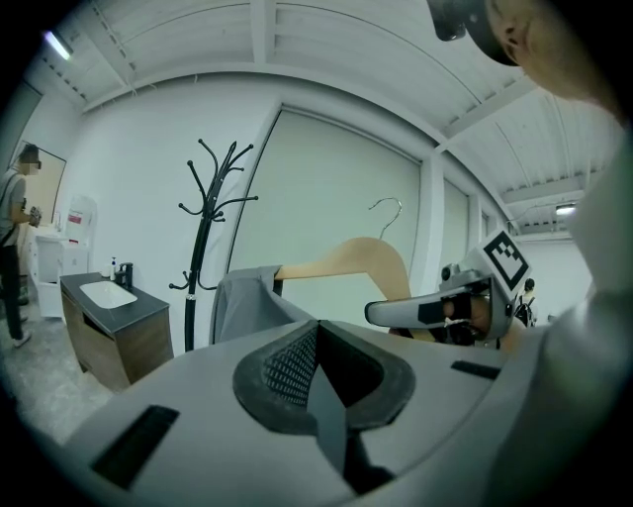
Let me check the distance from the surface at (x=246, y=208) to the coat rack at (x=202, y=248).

54.2 cm.

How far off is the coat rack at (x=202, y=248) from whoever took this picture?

57.5 cm.

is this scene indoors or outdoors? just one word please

indoors

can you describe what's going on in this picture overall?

it's a wide fisheye view of a white room, with a wooden hanger and some grey fabric just beyond the gripper. a black coat rack stands by the wall, with a sink cabinet to its left. there are people around too, including one standing at the far left and one very close at the upper right.

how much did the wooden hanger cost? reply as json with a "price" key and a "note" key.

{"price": null, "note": "can't tell the price from the photo"}

